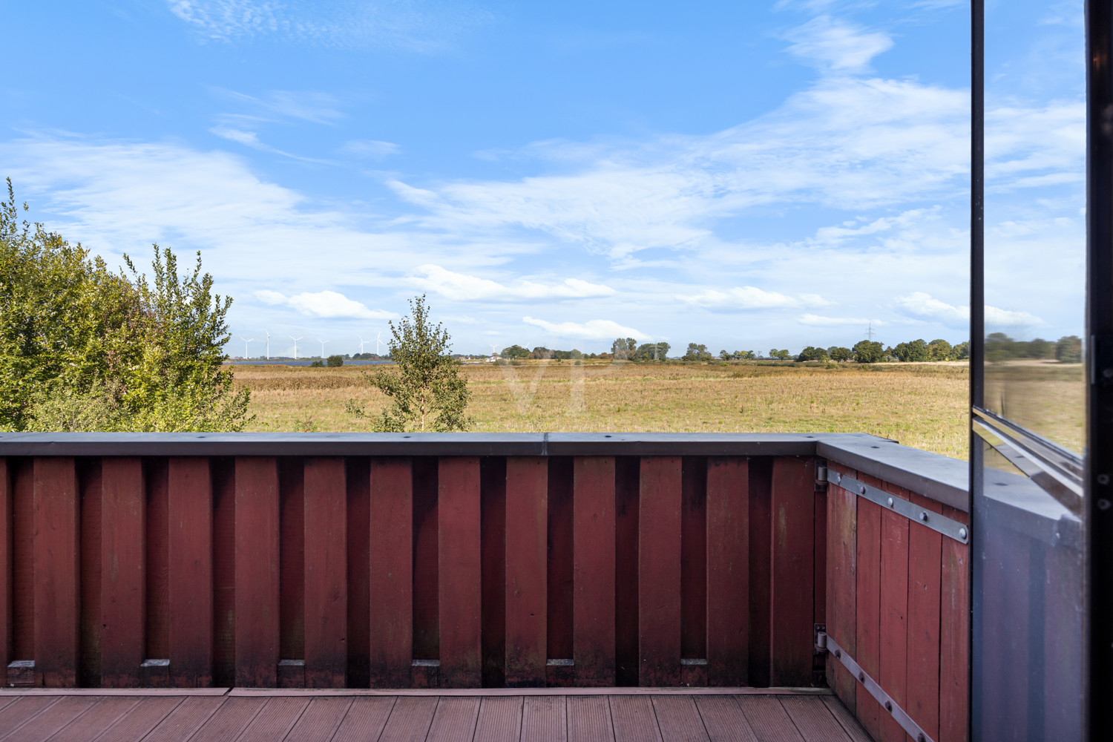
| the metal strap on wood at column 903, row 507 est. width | 0.04 m |
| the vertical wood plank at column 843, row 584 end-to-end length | 0.70 m |
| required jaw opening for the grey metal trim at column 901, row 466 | 0.11 m |
